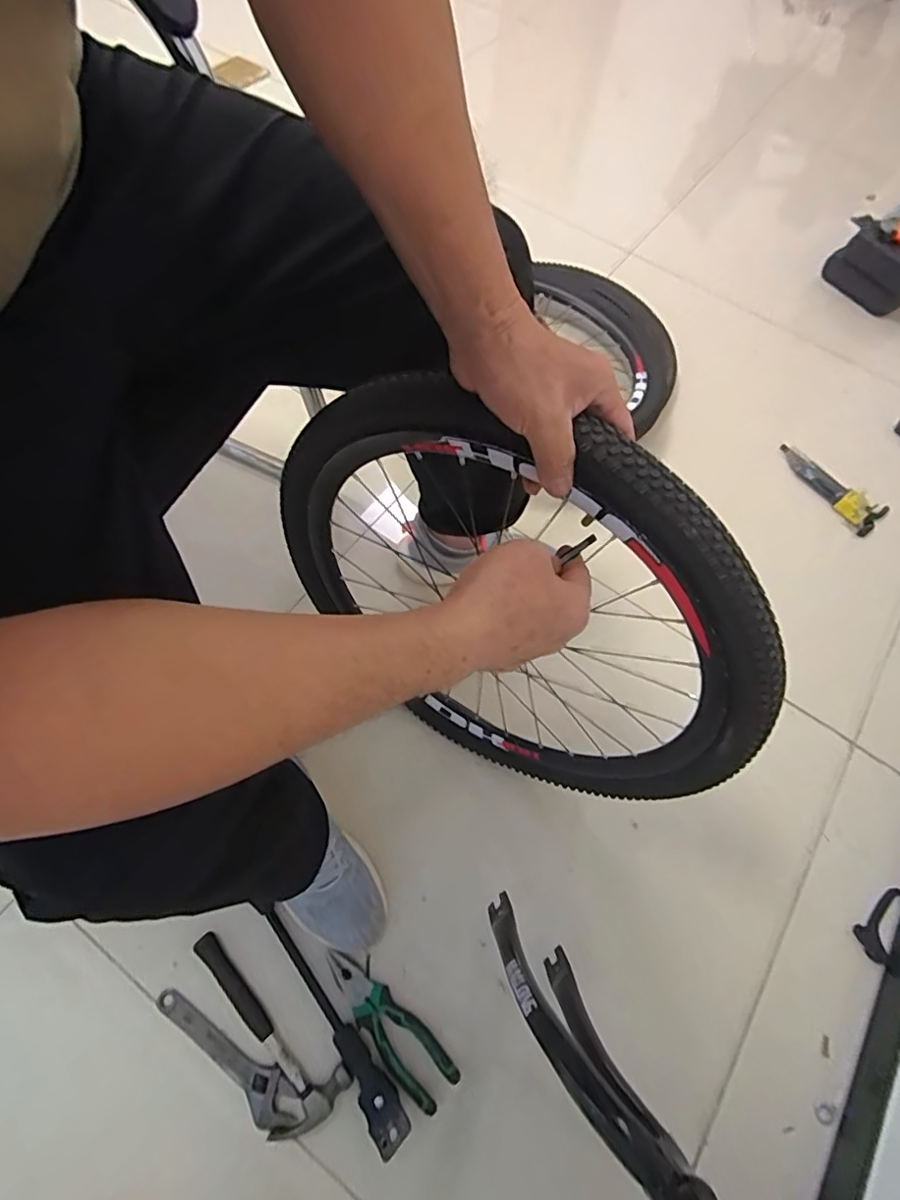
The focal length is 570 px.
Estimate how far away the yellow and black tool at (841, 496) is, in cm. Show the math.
Edges: (780, 446), (888, 514)
Real span across the view ≈ 23.0 cm
Span in the image = √((888 − 780)² + (514 − 446)²) = 128 px
Distance from the camera = focal length × real span ÷ span in the image = 570 × 23.0 ÷ 128 = 102.4 cm
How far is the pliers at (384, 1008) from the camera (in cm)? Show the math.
Edges: (328, 960), (436, 1107)
Real span across the view ≈ 20.4 cm
Span in the image = √((436 − 328)² + (1107 − 960)²) = 182 px
Distance from the camera = focal length × real span ÷ span in the image = 570 × 20.4 ÷ 182 = 63.9 cm
